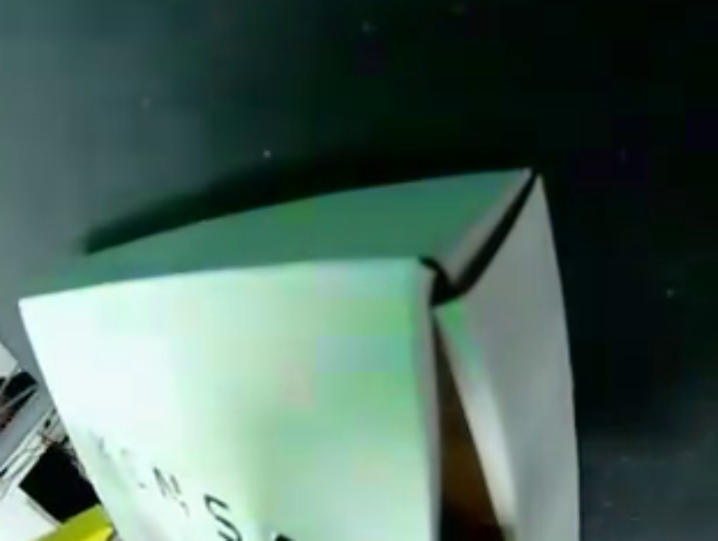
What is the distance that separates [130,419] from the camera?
0.130 metres

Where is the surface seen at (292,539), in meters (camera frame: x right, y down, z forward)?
(-0.015, 0.059, 0.094)

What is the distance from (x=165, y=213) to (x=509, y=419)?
0.120 m

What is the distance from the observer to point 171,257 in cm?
10.7

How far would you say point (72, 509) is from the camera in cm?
146.4

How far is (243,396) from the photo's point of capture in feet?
0.294

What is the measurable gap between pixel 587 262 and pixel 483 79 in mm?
38

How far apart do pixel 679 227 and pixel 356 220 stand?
0.185 ft

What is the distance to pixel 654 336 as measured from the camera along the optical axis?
84 millimetres

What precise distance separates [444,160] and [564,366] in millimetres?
48

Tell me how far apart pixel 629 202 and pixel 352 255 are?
0.048 m

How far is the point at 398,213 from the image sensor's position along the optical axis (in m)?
0.079

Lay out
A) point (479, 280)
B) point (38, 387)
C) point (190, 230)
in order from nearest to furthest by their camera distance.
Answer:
point (479, 280) < point (190, 230) < point (38, 387)

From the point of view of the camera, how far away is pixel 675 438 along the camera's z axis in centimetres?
9.4

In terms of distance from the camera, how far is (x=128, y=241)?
0.169 meters

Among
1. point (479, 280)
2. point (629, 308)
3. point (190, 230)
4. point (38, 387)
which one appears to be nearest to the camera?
point (479, 280)

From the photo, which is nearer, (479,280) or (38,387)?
(479,280)

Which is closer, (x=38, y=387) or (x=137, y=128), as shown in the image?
(x=137, y=128)

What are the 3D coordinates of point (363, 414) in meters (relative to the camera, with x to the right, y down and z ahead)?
(0.001, 0.022, 0.072)

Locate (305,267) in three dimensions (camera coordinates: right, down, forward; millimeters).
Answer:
(-8, -1, 72)

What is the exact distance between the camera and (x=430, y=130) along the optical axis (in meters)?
0.087

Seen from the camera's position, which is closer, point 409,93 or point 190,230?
point 409,93
